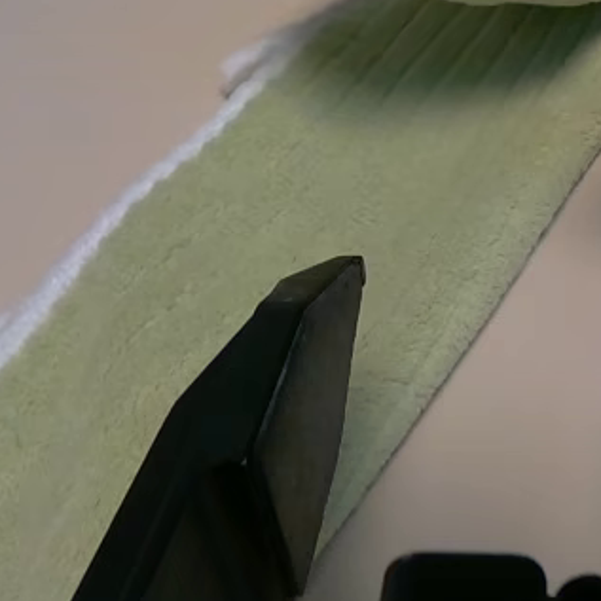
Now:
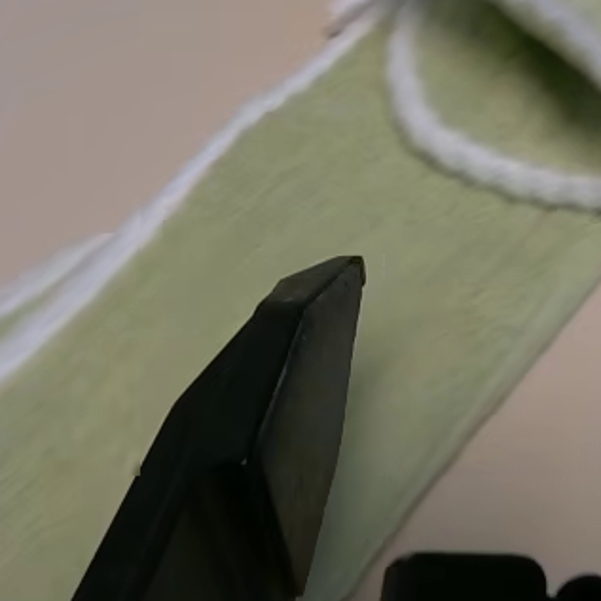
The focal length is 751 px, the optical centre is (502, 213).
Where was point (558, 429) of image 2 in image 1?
[479, 446]
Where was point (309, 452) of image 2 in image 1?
on the gripper
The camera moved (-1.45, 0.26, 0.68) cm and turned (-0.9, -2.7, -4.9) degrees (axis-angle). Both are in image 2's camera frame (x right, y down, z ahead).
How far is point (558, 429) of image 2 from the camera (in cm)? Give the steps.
Same point in image 1: (479, 446)
Lens distortion: small
With the camera's turn undone = (479, 446) rotated by (0.9, 2.7, 4.9) degrees = (495, 432)
Disparity in x = 495 − 558 = -63 px
Pixels from centre = 495 − 502 = -7 px
Depth = (focal length × move right − pixels from centre × move ahead) / disparity = (751 × (-1.45) − (-7) × 0.68) / (-63) = (-1088.95 − (-4.76)) / (-63) = -1084.19 / (-63) = 17.2 cm
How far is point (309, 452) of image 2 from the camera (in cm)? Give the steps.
Same point in image 1: it moves with the camera, so can't triangulate
Depth ≈ 9.5 cm
